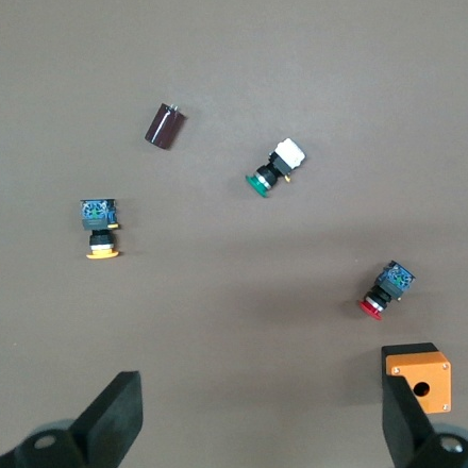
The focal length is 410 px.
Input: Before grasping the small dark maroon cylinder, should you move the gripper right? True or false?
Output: False.
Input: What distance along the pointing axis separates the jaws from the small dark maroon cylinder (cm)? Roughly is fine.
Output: 37
